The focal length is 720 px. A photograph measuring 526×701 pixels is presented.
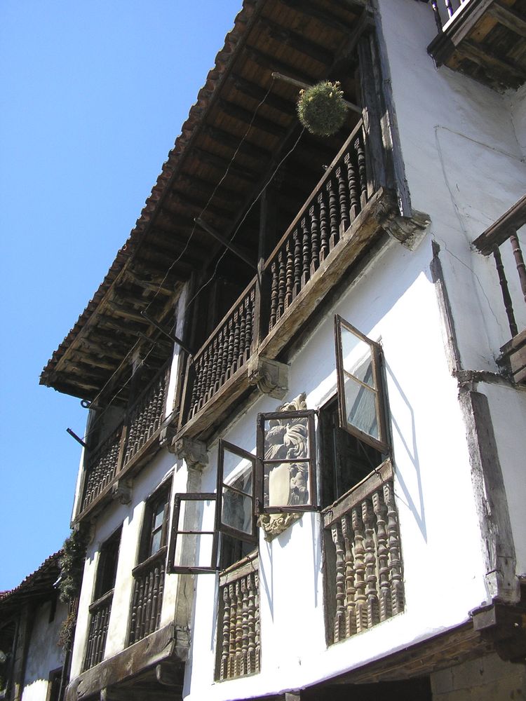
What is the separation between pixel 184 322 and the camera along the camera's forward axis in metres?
10.5

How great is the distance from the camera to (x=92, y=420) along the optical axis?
1378 centimetres

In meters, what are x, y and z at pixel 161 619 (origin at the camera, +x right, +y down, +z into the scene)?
(-1.15, 3.04, 8.16)

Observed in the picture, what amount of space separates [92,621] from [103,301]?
476cm

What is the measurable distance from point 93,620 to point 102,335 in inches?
180

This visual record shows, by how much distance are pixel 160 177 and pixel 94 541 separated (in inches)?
232

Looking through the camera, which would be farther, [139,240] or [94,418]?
[94,418]

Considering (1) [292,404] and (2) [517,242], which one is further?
(1) [292,404]

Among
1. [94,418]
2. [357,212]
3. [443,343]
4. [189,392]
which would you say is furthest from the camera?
[94,418]

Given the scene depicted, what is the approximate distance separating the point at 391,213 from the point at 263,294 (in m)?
2.33

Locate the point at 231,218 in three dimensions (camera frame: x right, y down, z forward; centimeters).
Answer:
(-45, -185, 1007)

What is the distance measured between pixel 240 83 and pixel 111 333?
17.5 feet

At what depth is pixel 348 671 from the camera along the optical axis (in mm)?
5023

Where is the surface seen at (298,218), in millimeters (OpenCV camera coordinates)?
(367, -1369, 7469)

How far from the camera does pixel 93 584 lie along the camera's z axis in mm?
10867

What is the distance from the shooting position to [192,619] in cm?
779

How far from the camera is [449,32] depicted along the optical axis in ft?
26.2

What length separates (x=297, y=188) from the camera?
9703 millimetres

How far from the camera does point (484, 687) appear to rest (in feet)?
16.8

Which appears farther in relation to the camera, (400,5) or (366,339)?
(400,5)

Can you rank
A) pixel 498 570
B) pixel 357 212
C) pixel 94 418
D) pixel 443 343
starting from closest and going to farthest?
pixel 498 570 → pixel 443 343 → pixel 357 212 → pixel 94 418

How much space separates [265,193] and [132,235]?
7.24ft

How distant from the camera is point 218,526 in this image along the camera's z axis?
668cm
